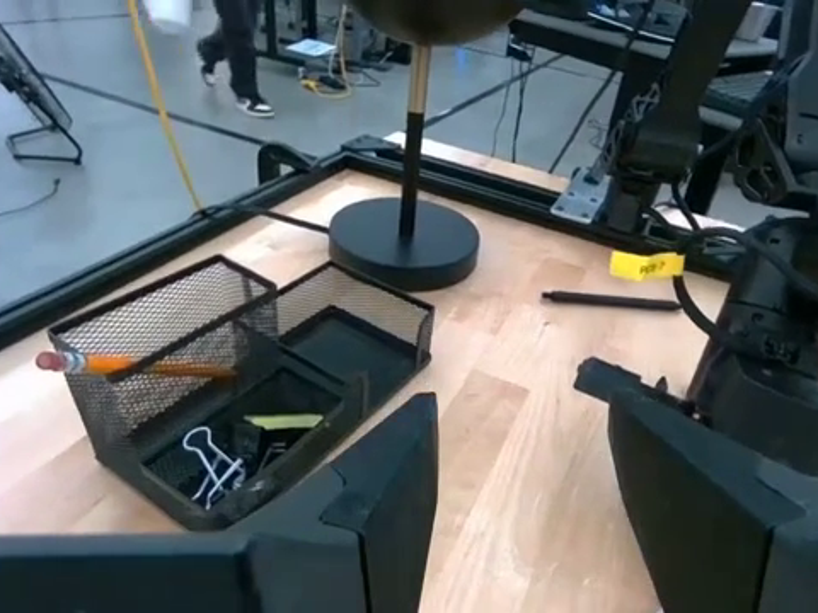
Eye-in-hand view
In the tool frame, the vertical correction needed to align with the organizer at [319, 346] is 5 in down.
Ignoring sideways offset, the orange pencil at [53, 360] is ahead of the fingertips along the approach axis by 4 in.
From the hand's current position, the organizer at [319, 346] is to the left.
